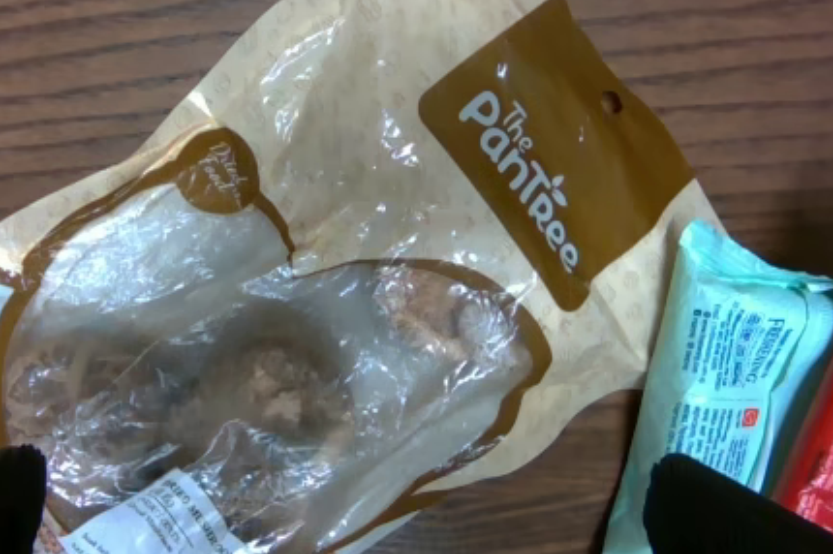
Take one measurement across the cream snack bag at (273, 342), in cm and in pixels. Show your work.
Actual size ≈ 13.1 cm
Endpoints: (131, 155), (406, 518)
Size in pixels = √((406 - 131)² + (518 - 155)²) = 455 px
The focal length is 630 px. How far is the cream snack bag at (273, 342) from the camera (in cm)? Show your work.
Depth = focal length · actual size / size in pixels = 630 · 13.1 / 455 = 18.1 cm
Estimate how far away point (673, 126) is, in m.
0.187
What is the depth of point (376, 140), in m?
0.157
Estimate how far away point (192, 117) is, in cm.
16.7
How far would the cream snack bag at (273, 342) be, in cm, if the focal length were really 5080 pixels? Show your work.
Depth = focal length · actual size / size in pixels = 5080 · 13.1 / 455 = 146.3 cm
